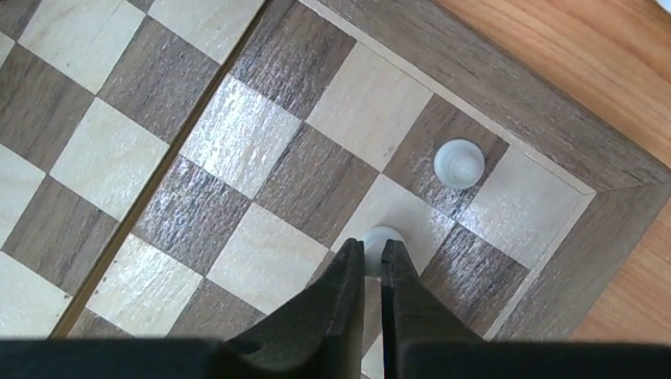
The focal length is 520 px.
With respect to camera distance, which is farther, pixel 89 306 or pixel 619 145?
pixel 89 306

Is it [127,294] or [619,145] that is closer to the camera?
[619,145]

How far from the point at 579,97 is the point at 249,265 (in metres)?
0.13

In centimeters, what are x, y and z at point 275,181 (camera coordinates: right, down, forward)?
(-1.9, -0.3, 17.0)

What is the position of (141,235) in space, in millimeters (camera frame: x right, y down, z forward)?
(-63, 15, 177)

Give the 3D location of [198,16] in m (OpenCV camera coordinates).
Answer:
(-0.042, -0.054, 0.166)

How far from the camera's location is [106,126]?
0.17 meters

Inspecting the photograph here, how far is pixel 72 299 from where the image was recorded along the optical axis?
0.18 metres

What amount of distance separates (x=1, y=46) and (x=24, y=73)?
1.1cm

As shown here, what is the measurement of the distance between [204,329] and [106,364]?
0.15m

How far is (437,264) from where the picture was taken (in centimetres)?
16.8

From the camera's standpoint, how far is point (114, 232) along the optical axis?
0.18m

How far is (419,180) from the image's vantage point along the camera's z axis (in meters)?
0.17

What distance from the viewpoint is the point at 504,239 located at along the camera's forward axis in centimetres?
16.5

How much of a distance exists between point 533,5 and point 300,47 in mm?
86

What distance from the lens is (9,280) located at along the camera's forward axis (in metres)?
0.18

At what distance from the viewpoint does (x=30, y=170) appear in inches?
7.02

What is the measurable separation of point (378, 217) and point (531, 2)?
0.10 metres

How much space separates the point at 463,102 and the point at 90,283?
0.14 metres

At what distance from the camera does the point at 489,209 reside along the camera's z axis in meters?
0.16

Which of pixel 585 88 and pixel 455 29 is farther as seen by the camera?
pixel 585 88
